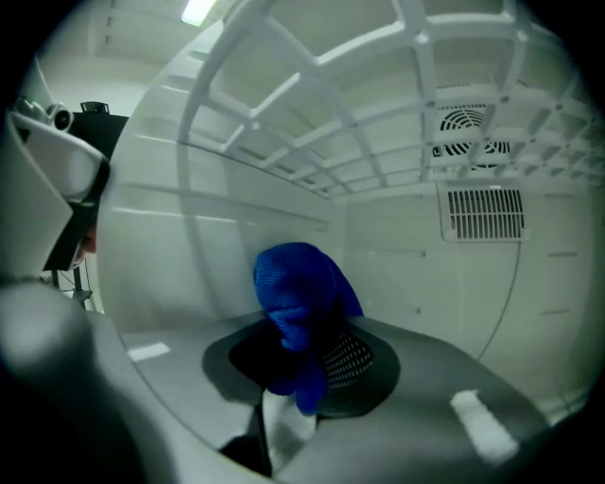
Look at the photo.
The estimated depth of the bunched blue cloth located at (298, 293) from the camera is 0.083 meters.
In camera coordinates, the surface at (380, 168) has a depth of 0.094 meters.
The scene depth at the surface at (374, 211) is 0.156 meters.
From the viewpoint of this photo, the surface at (281, 189) is 0.115 meters away.
Of the surface at (298, 180) and the surface at (252, 262), the one nearer the lens is the surface at (252, 262).
The range from the camera to the surface at (286, 180) is 0.119 meters.
The estimated depth of the surface at (268, 182) from the camera is 0.105 meters.
